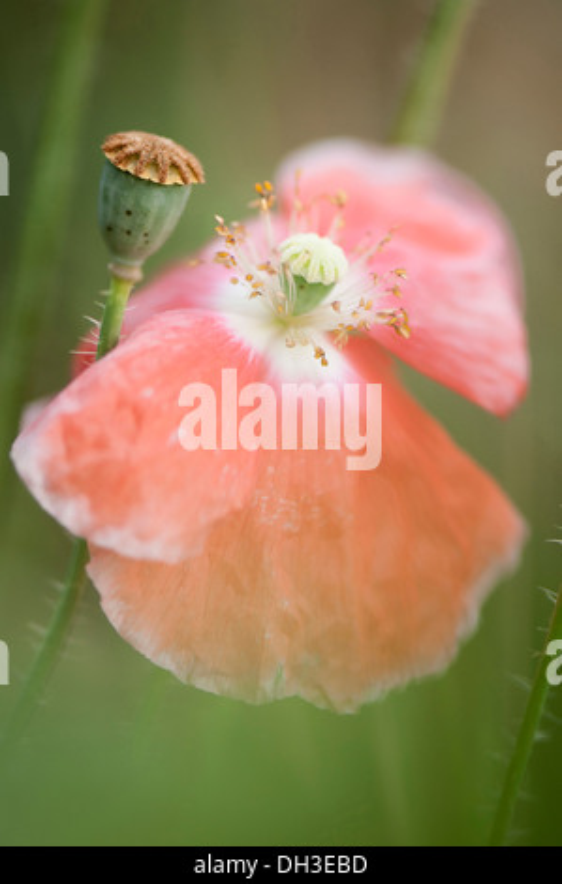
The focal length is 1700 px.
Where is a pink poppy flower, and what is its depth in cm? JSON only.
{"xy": [301, 514], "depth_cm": 18.9}
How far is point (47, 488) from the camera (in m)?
0.174
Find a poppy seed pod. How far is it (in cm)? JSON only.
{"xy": [141, 196], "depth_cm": 17.6}
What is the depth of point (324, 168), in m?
0.249
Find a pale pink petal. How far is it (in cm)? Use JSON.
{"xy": [326, 572], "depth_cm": 19.0}
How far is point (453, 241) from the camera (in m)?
0.242
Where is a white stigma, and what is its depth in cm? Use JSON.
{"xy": [314, 258], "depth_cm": 19.7}
